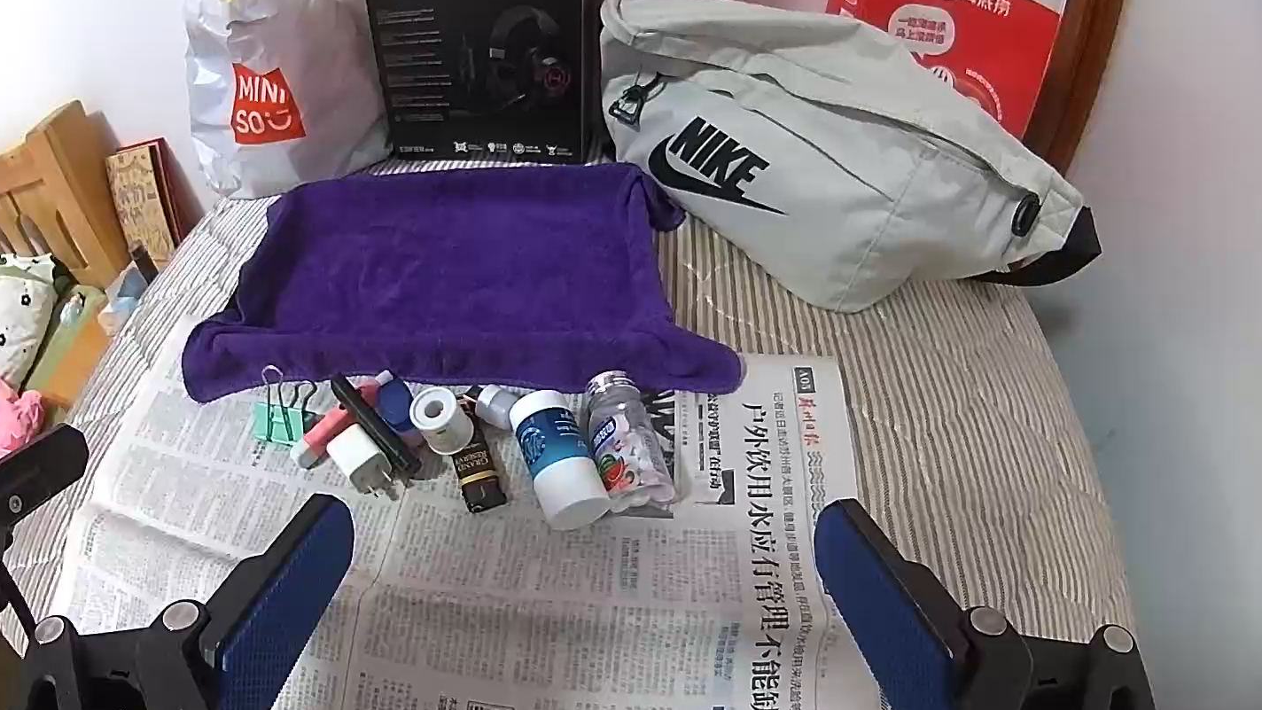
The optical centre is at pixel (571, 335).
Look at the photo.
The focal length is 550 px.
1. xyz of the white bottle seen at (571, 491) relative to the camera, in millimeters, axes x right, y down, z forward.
(-7, 76, 278)
